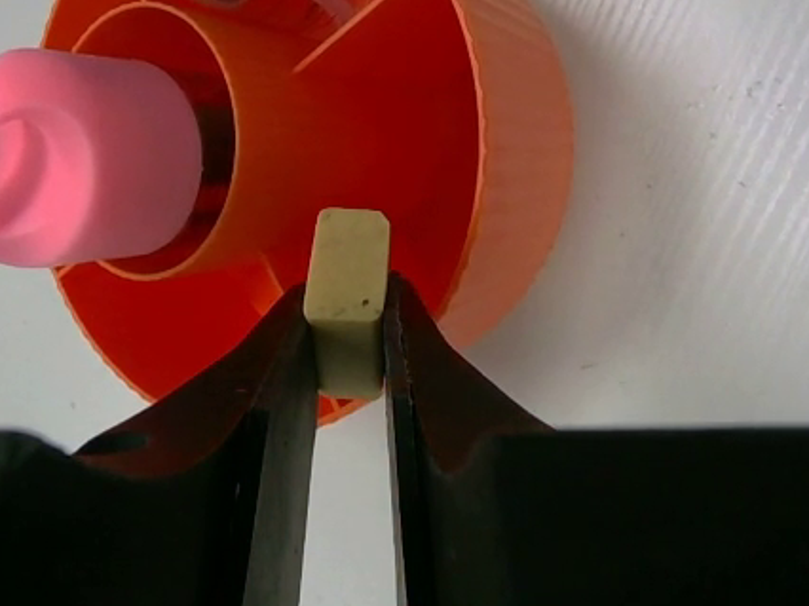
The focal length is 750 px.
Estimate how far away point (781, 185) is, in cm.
21.0
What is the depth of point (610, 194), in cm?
23.4
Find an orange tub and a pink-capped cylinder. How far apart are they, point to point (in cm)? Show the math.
Orange tub: at (424, 116), depth ≈ 22.8 cm
Pink-capped cylinder: at (69, 156), depth ≈ 13.2 cm
Difference in the image plane ≈ 7.1 cm
Depth difference = 22.8 - 13.2 = 9.6 cm
Distance = √(difference in the image plane² + depth difference²) = √(7.1² + 9.6²) = 11.9 cm
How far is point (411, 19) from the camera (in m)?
0.179
